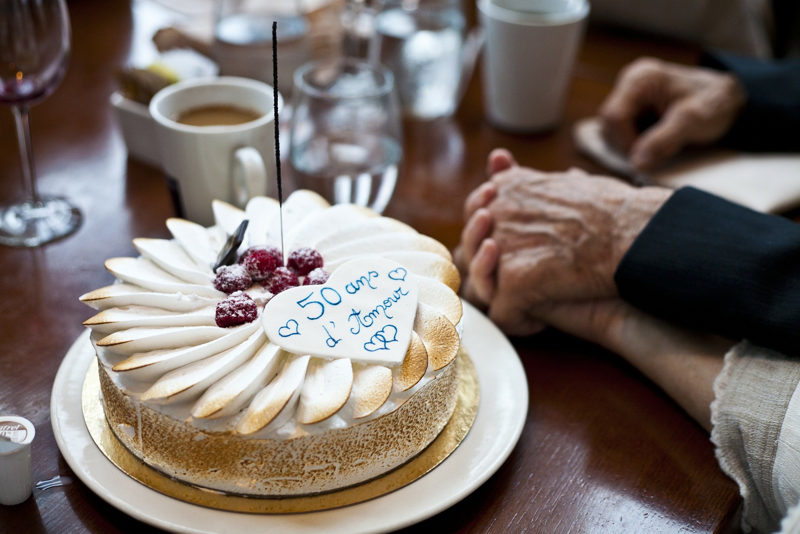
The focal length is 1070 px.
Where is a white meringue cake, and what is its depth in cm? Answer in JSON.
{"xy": [279, 347], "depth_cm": 58.3}
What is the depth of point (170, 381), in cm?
56.6
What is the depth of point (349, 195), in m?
0.814
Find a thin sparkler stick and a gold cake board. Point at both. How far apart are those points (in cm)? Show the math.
Thin sparkler stick: at (277, 127), depth ≈ 60.2 cm
Gold cake board: at (286, 504), depth ≈ 57.1 cm
Difference across the image ≈ 20.6 cm
Depth difference = 60.2 − 57.1 = 3.1 cm
Straight-line distance = √(difference across the image² + depth difference²) = √(20.6² + 3.1²) = 20.8 cm
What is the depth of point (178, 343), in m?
0.588
